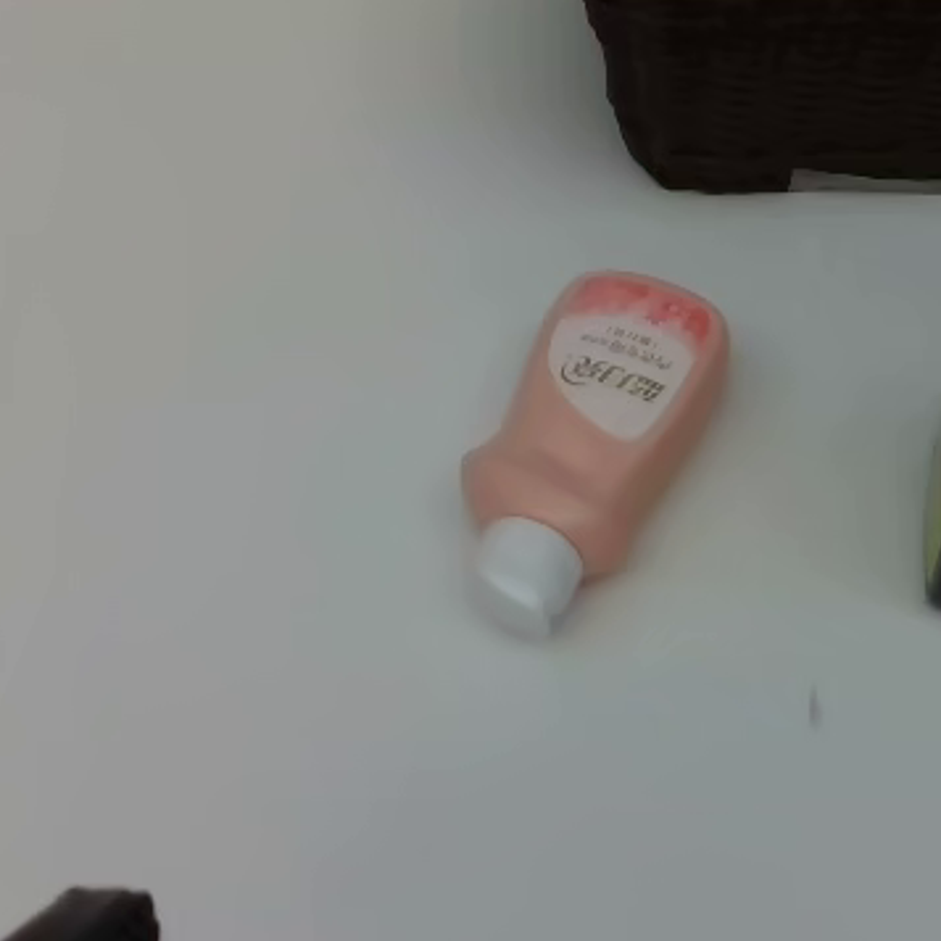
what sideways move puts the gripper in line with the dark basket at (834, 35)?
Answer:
5.5 cm right
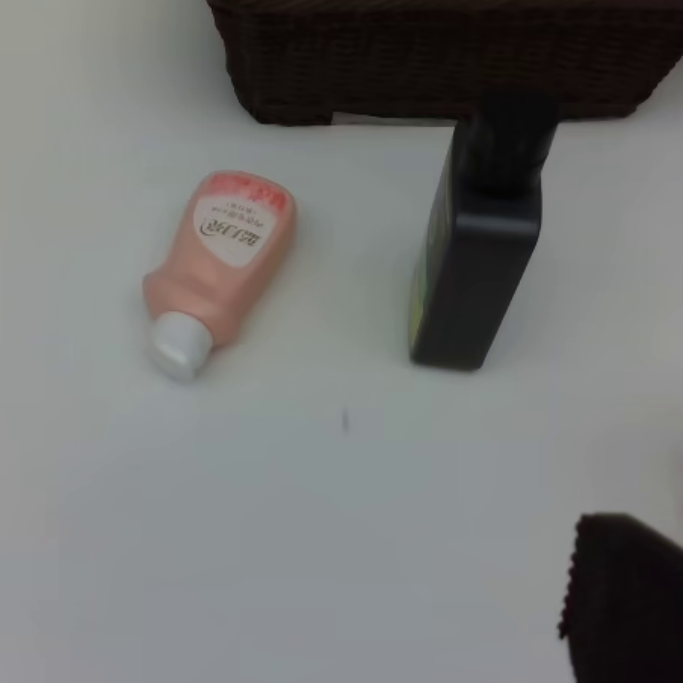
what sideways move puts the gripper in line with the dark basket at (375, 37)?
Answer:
6.5 cm right
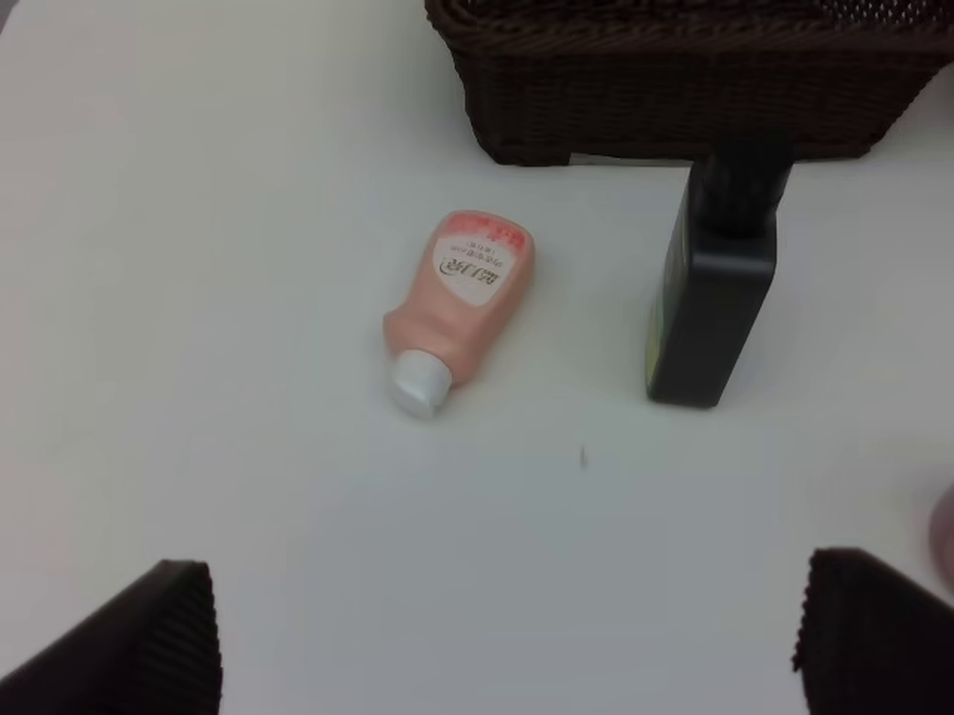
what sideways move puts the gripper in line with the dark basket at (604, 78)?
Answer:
6.1 cm right
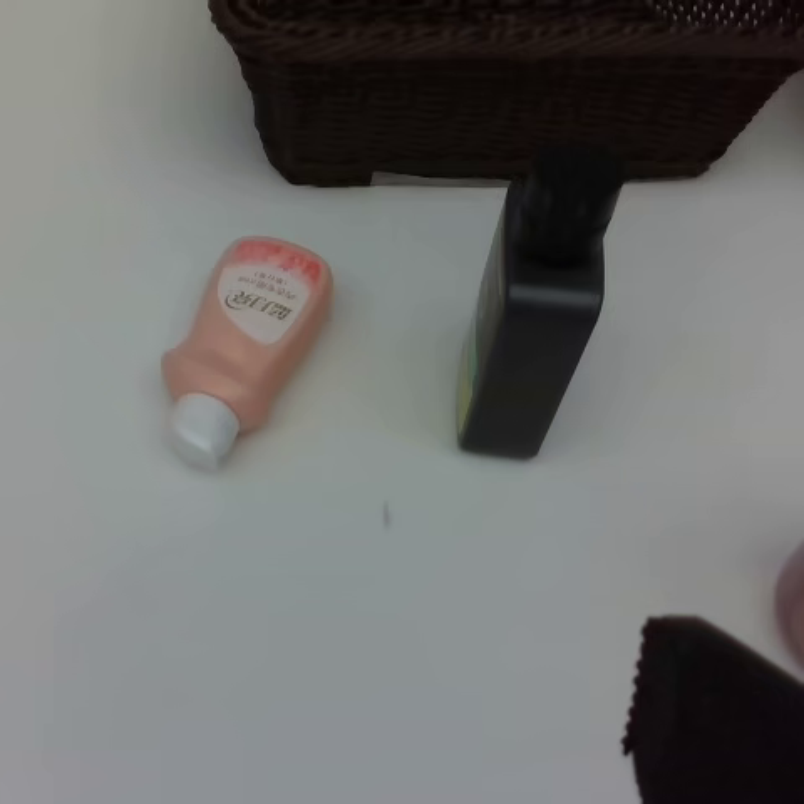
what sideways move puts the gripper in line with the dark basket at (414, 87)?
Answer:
6.2 cm right
